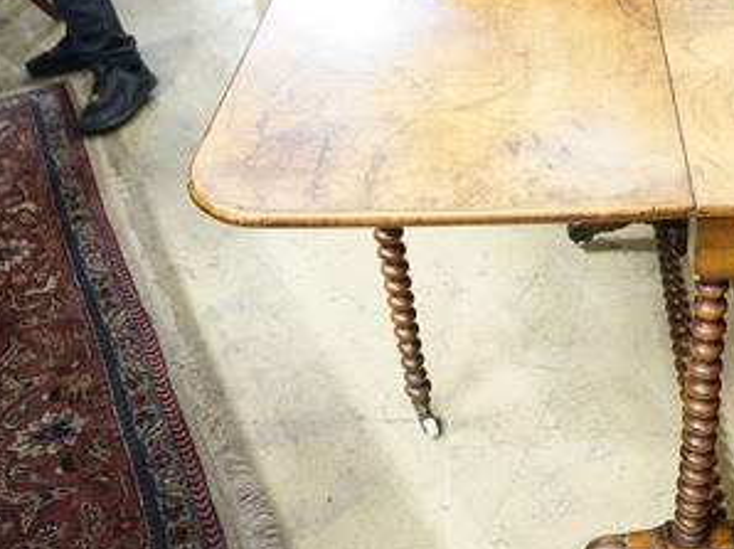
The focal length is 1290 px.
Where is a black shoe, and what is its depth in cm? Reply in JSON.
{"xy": [116, 97], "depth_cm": 302.2}
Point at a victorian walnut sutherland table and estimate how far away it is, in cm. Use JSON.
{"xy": [570, 139], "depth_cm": 149.8}
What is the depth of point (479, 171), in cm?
146.0
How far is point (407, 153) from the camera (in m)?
1.489
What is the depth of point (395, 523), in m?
2.009
